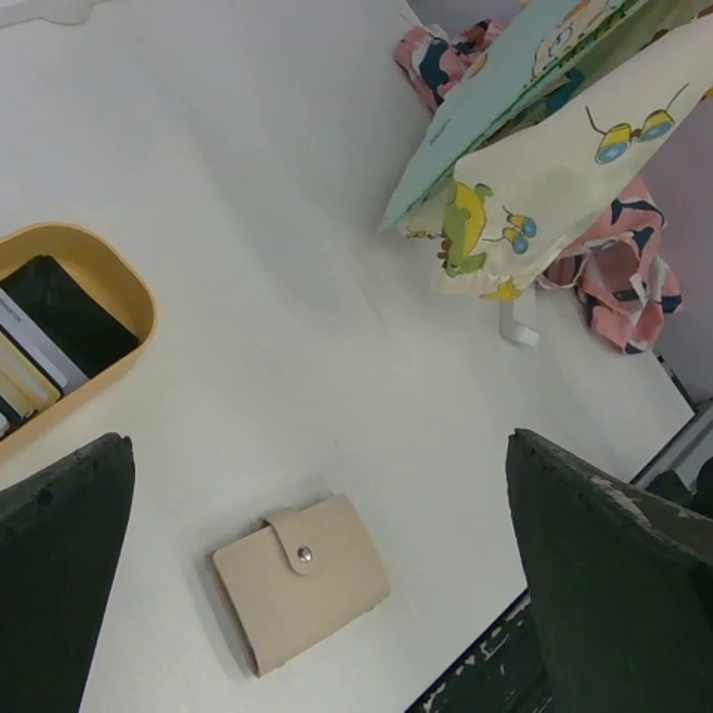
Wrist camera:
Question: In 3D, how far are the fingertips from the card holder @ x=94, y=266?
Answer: 30.9 centimetres

